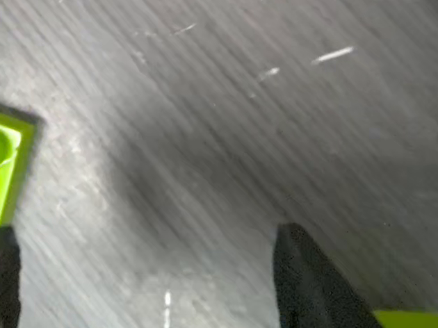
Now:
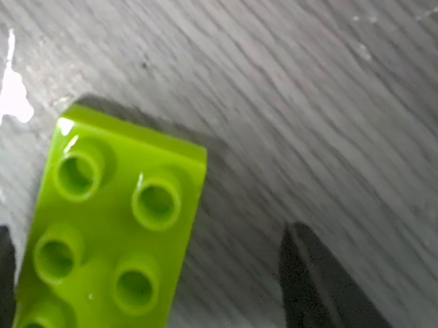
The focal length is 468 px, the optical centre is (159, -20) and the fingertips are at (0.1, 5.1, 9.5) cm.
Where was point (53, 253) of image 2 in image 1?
out of view
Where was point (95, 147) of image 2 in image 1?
out of view
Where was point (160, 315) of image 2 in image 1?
out of view
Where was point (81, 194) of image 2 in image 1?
out of view
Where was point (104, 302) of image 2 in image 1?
out of view
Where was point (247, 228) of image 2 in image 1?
[57, 186]
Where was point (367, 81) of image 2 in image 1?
[143, 78]
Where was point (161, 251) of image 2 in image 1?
out of view
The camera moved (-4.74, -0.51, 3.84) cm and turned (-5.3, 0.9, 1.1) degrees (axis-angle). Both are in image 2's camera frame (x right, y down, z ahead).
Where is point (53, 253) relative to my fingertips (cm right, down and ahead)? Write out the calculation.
Same point in image 1: out of view, so can't triangulate
Depth ≈ 9.2 cm
Right of the camera ≈ -2.1 cm
Down from the camera ≈ 5.0 cm
Offset = (right, down, depth) − fingertips = (-2.1, 5.0, 9.2) − (0.1, 5.1, 9.5) = (-2.2, -0.1, -0.3) cm
Between the fingers? maybe
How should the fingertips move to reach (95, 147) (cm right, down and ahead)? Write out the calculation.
Same point in image 1: out of view, so can't triangulate
Depth ≈ 9.0 cm
Right of the camera ≈ -1.2 cm
Down from the camera ≈ 3.0 cm
Offset = (right, down, depth) − fingertips = (-1.2, 3.0, 9.0) − (0.1, 5.1, 9.5) = (-1.3, -2.1, -0.5) cm
Between the fingers? no
